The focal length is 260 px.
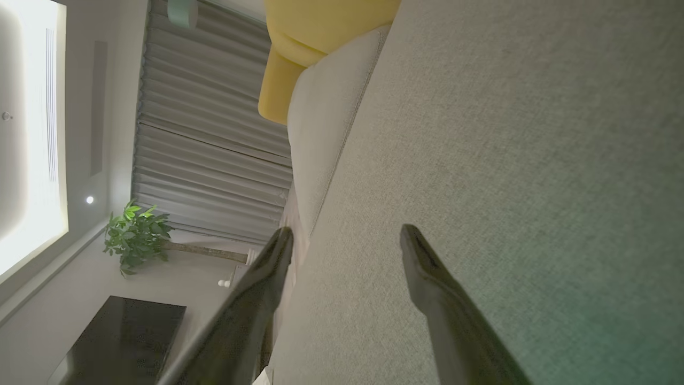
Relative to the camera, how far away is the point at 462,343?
6.2 cm

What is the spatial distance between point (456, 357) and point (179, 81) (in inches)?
157.38

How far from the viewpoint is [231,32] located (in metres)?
3.025

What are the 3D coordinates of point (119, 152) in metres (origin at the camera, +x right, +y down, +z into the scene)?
(-2.817, -0.779, 3.264)

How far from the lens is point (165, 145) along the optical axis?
11.139ft

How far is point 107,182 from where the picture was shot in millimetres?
3370

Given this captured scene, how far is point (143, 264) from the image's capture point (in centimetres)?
307.8

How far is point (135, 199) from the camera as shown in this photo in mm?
3601

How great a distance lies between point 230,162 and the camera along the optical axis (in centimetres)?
365.3

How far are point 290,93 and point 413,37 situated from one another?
8.630ft

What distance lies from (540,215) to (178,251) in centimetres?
407.7

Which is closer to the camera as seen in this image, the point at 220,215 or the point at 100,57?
the point at 100,57

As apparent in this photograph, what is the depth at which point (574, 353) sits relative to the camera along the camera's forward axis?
9.6cm

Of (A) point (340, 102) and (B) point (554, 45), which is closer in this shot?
(B) point (554, 45)

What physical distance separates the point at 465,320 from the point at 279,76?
2.875 m

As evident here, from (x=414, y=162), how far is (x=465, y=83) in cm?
6.1

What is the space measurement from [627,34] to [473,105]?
0.239ft

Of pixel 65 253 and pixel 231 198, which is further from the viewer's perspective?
pixel 231 198

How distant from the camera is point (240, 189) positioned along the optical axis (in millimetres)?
3840

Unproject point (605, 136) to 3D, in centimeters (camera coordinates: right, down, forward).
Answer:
(10.2, -3.0, 9.8)

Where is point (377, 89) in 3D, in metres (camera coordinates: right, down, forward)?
(0.043, -0.153, 0.321)

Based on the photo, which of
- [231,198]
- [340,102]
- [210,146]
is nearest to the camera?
[340,102]

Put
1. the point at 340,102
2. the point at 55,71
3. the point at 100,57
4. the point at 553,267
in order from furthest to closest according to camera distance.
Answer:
the point at 100,57 > the point at 55,71 > the point at 340,102 > the point at 553,267
